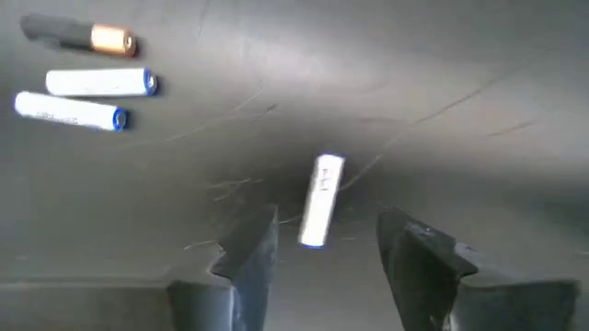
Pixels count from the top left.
Sharing only one half of the picture, right or left, which half would mostly leave out the white battery near (38, 106)? right
Told to pick the object farther left in the photo, which should the robot choose: the copper-and-dark battery near (95, 37) or the slim battery near (326, 177)? the copper-and-dark battery
Cropping slivers off the image's lower edge, which object is lost sooner, the white battery near (38, 106) or the slim battery near (326, 177)? the slim battery
If the white battery near (38, 106) must leave the photo by the nearest side, which way does it travel, right or left? left
Sweeping the slim battery near (326, 177) away from the copper-and-dark battery near (95, 37) means moving it which way in the image, right or left? right
